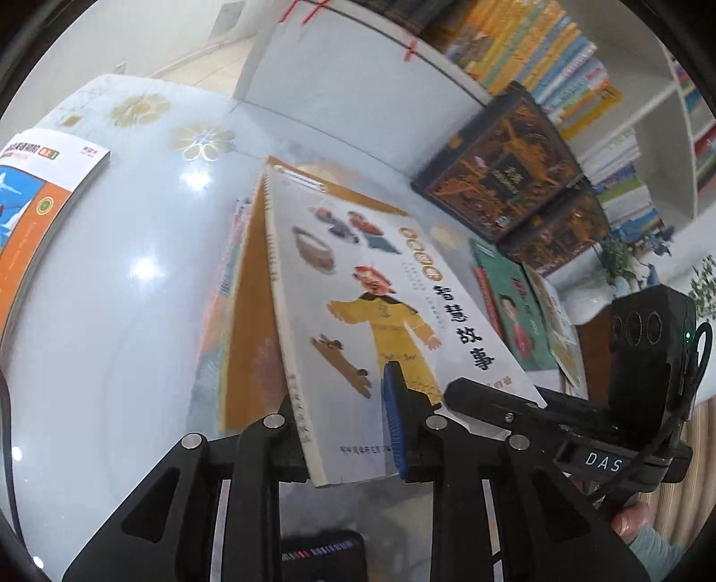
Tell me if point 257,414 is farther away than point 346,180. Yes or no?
no

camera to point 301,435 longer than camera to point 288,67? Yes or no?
no

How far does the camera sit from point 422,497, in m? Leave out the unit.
0.178

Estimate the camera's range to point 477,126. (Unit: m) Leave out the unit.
0.287

